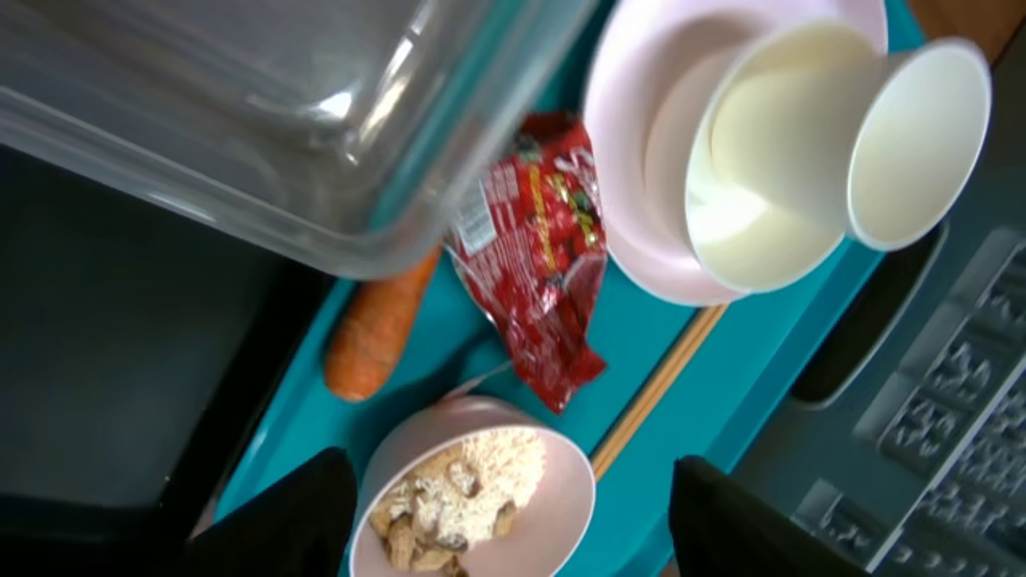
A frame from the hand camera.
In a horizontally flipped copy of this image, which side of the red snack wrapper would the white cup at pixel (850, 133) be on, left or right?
left
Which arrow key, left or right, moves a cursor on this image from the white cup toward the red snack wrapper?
left
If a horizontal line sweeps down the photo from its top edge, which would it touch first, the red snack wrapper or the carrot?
the red snack wrapper
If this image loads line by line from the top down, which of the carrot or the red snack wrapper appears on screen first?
the red snack wrapper
